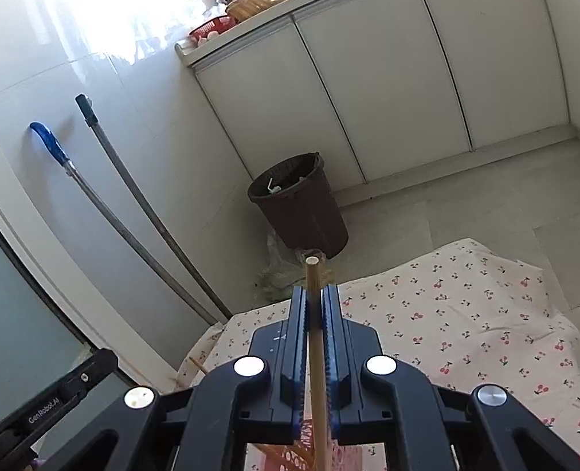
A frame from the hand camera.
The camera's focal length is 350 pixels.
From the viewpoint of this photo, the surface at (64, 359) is forty-four centimetres away.
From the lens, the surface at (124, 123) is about eighty centimetres away.
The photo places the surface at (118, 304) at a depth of sixty-seven centimetres.
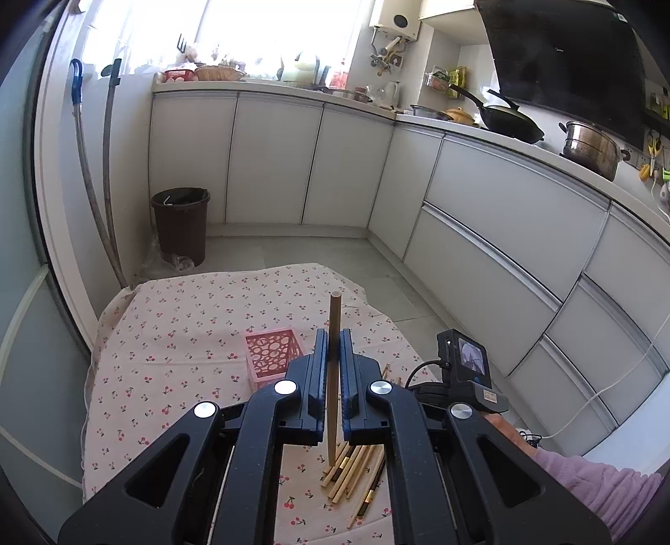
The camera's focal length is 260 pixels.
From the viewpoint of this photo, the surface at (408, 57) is one hundred thirty-two centimetres away.
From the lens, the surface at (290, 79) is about one hundred twenty-three centimetres away.
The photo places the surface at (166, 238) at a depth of eighty-five centimetres.
